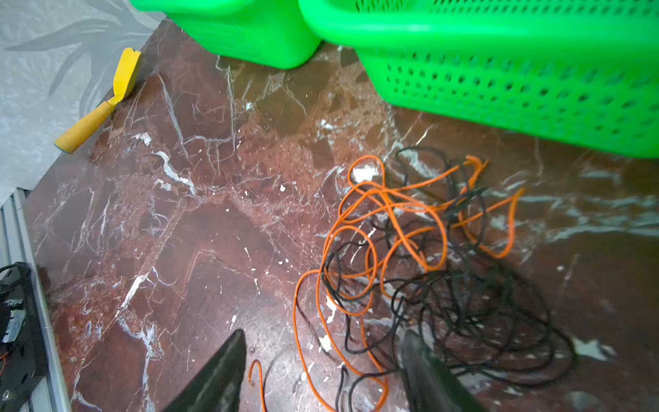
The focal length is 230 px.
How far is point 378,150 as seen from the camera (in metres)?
0.197

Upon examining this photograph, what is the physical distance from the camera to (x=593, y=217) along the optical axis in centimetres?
13.3

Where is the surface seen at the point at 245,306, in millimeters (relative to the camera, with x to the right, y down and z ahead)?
(-64, 78, 196)

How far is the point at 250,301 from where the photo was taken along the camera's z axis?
196mm

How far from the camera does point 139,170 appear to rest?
32.3 centimetres

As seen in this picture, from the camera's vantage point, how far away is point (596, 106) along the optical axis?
0.349 ft

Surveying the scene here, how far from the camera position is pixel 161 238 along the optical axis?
10.30 inches

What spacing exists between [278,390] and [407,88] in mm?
220

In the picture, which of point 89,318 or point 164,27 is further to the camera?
point 164,27

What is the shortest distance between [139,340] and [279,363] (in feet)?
0.516

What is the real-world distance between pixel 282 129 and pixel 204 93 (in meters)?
0.161

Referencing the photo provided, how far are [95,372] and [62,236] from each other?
222 millimetres

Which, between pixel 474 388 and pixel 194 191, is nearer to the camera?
pixel 474 388

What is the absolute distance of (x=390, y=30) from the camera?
10.4 cm

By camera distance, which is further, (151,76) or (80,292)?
(151,76)

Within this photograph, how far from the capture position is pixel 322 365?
6.31 inches

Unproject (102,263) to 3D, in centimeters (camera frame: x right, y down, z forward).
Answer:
(-27.1, 6.4, 28.7)
